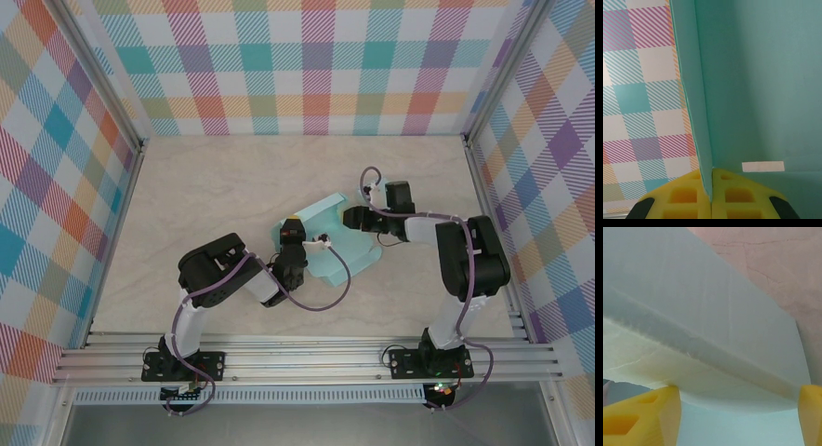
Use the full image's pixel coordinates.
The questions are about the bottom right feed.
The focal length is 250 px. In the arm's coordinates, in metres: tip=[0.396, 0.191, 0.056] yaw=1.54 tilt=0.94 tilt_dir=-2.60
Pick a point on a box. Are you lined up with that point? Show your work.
Box: at (673, 297)
Where the gripper would land if lowered straight down: (738, 398)
Error right in the picture ≈ 0.006 m, ignoring height (the point only appears left of the landing spot because of the viewpoint)
Error up in the picture ≈ 0.029 m
Picture right, in the arm's axes = (cos(yaw), sin(yaw)) = (cos(1.54), sin(1.54)) = (0.031, 1.000)
Picture up, in the arm's axes = (-sin(yaw), cos(yaw)) = (-1.000, 0.031)
Move = error right × picture right + error up × picture up = 0.006 × (0.031, 1.000) + 0.029 × (-1.000, 0.031) = (-0.029, 0.007) m
Goal = tip + move = (0.396, 0.191) + (-0.029, 0.007) = (0.367, 0.198) m
Length of the move = √((-0.029)² + 0.007²) = 0.030 m
Lined up (within 0.02 m)? 0.030 ≥ 0.02, so no
